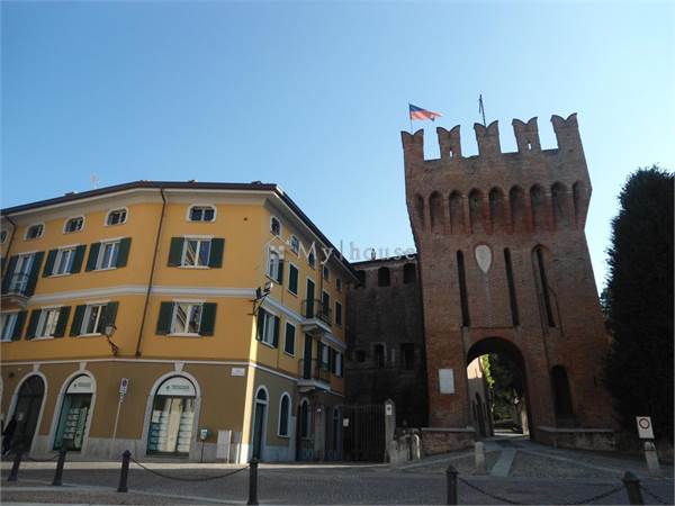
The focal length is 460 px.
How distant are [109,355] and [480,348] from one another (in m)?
17.1

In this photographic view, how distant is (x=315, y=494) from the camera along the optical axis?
9445mm

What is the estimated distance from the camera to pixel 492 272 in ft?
73.7

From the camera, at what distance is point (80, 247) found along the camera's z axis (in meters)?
20.6

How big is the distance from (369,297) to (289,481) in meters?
21.0

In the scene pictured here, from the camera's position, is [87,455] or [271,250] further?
[271,250]

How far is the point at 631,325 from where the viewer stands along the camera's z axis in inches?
666

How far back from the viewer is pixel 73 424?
57.4 feet

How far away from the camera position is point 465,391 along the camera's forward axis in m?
20.3

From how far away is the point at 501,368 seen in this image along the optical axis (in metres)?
41.6

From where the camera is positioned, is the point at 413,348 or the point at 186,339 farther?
the point at 413,348

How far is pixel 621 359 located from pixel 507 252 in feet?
24.0

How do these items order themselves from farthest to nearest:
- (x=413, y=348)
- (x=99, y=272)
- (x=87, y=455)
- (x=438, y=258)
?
(x=413, y=348)
(x=438, y=258)
(x=99, y=272)
(x=87, y=455)

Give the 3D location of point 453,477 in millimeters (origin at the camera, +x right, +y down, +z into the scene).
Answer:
(1829, 3526, 7254)

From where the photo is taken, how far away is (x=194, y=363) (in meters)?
17.3

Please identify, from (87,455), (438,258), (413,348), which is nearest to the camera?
(87,455)

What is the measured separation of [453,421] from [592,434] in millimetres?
5381

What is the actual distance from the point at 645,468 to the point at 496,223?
12.3 m

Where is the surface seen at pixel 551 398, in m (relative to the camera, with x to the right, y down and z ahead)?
(9.21, 6.26, 19.84)

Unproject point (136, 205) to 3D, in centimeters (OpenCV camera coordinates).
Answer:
(-875, -208, 2012)

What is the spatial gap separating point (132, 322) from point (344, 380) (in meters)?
14.8

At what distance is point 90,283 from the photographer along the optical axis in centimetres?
1950

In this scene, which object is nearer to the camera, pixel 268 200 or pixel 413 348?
pixel 268 200
